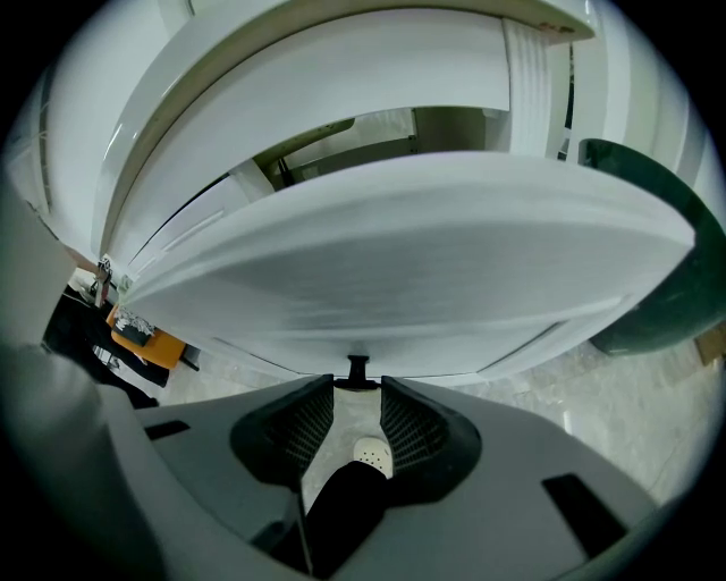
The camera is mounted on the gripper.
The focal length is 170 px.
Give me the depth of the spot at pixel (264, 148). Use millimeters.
122
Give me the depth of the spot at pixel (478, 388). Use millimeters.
462
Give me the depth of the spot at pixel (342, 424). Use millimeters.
497
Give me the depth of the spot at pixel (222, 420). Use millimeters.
45
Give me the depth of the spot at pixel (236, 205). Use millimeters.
169
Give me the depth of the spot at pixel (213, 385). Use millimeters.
669
